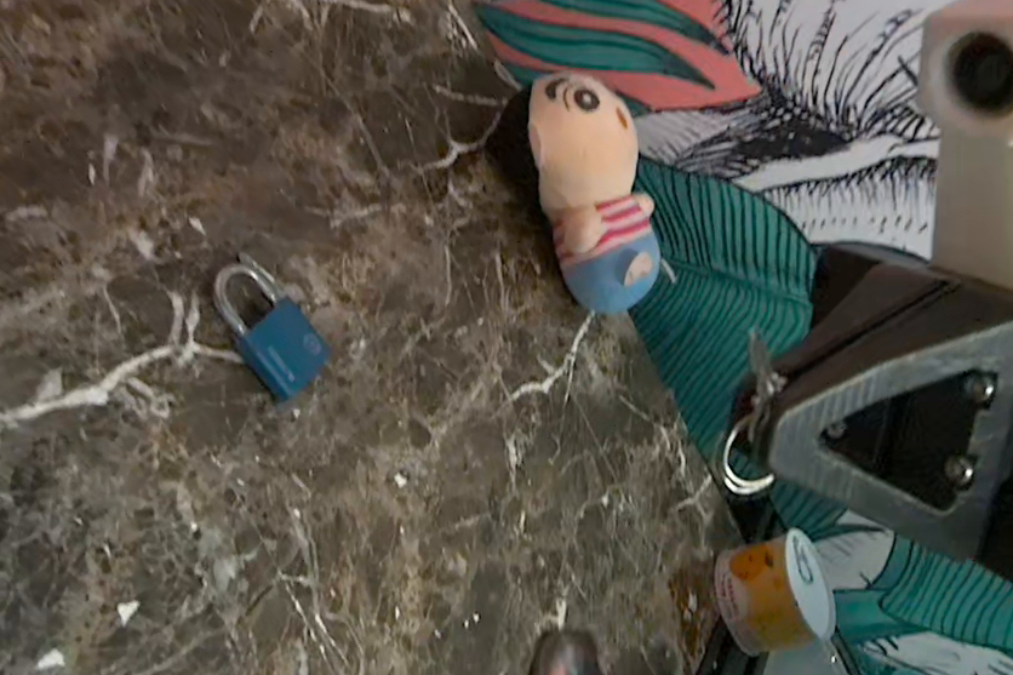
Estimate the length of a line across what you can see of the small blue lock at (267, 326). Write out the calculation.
Physical span ≈ 6.7 cm
Opposite edges: (223, 267), (309, 383)
Span in pixels = √((309 - 223)² + (383 - 267)²) = 144 px
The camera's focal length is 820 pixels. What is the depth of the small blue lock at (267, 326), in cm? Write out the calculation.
Depth = focal length · physical span / span in pixels = 820 · 6.7 / 144 = 38.2 cm
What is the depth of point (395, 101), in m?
0.557
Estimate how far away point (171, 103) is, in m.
0.409
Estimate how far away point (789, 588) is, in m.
0.599
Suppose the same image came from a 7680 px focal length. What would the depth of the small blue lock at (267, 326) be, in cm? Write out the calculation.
Depth = focal length · physical span / span in pixels = 7680 · 6.7 / 144 = 357.3 cm
